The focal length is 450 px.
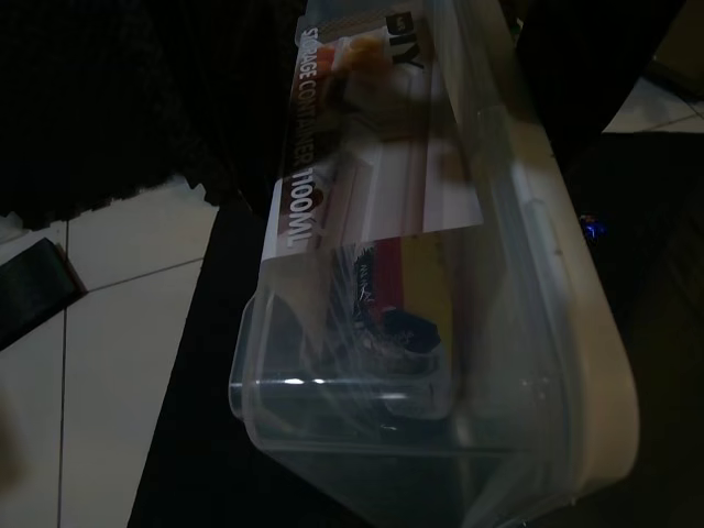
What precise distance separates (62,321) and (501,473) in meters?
0.38

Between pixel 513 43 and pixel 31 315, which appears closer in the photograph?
pixel 513 43

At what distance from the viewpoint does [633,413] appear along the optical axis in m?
0.07

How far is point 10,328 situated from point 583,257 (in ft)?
1.40

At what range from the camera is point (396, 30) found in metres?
0.11

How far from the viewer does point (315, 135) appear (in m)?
0.09

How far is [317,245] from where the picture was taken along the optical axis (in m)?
0.08

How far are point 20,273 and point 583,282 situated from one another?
1.430 feet

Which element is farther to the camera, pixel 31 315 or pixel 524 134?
pixel 31 315

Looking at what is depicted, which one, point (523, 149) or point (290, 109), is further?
point (290, 109)

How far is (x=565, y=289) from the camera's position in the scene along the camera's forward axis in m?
0.07

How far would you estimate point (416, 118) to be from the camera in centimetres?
9.1

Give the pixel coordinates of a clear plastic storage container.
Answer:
(439,221)

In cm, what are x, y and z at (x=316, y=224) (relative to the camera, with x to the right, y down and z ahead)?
(-0.6, -0.6, 7.8)

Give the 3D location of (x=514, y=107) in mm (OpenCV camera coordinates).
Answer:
(27, -26, 75)

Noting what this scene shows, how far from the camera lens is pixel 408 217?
3.05 inches

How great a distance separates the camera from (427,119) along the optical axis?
0.297ft

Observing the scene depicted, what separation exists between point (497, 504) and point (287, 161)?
0.09 metres
